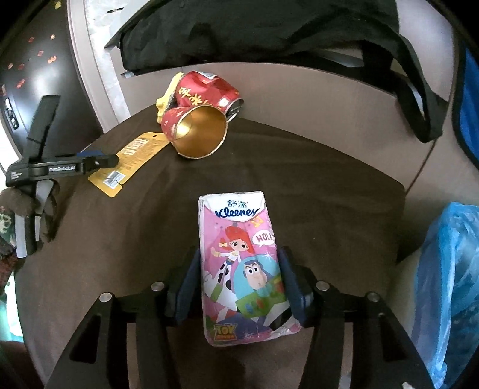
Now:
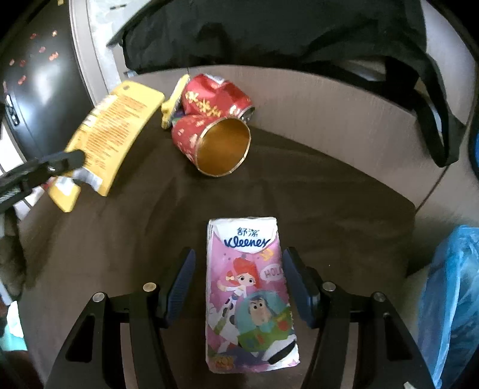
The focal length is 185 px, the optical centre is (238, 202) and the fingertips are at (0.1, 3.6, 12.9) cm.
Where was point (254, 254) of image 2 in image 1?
[245, 222]
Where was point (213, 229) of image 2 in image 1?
[203, 203]
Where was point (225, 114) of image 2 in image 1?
[214, 106]
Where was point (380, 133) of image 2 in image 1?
[361, 116]
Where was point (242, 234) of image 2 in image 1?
[232, 205]
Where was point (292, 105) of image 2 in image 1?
[277, 96]
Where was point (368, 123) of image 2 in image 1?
[349, 107]
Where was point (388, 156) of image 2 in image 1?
[371, 137]
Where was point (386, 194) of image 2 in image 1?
[371, 174]
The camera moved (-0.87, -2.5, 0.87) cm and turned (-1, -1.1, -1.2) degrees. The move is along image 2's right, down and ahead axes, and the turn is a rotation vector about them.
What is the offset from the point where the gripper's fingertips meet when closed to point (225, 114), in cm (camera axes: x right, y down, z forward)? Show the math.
In image 1: (214, 106)
Lens distortion: too large to triangulate
Estimated depth ~ 22.4 cm
Right of the camera ~ -1.7 cm
Down from the camera ~ -11.7 cm
From the fingertips = (right, down, depth) - fingertips = (-1.7, -11.7, 22.4) - (0.1, 3.6, 12.9) = (-1.8, -15.3, 9.5) cm
Between the fingers? no
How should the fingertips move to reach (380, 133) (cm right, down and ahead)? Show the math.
In image 1: (361, 116)
Lens distortion: too large to triangulate
Estimated depth ~ 15.0 cm
Right of the camera ~ 15.9 cm
Down from the camera ~ -7.8 cm
From the fingertips = (right, down, depth) - fingertips = (15.9, -7.8, 15.0) - (0.1, 3.6, 12.9) = (15.8, -11.4, 2.1) cm
Between the fingers? no
